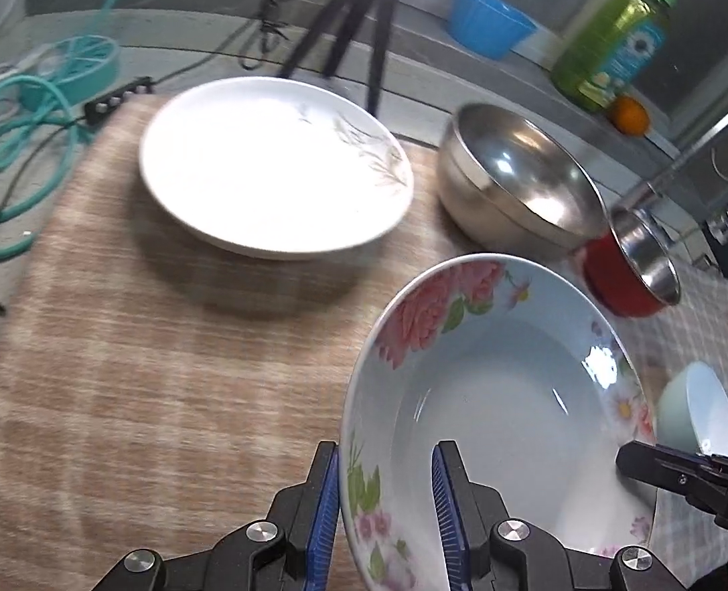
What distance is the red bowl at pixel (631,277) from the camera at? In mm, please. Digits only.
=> 295
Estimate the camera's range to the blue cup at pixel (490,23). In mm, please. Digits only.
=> 393
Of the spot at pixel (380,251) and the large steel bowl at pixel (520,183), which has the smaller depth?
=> spot at pixel (380,251)
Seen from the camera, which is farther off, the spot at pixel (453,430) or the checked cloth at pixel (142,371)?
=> checked cloth at pixel (142,371)
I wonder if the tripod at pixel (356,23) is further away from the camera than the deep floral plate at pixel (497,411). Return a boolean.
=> True
